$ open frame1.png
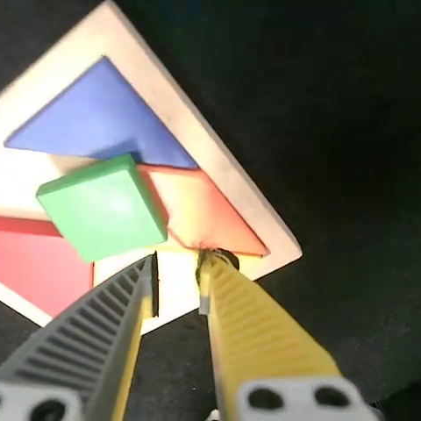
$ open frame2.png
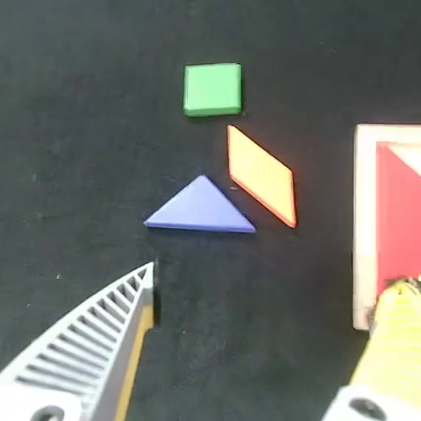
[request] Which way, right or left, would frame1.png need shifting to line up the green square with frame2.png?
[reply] Right.
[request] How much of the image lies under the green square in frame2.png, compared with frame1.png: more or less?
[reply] More.
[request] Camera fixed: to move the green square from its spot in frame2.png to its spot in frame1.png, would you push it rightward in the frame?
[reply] No.
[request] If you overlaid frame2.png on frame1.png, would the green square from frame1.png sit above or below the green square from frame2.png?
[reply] Below.
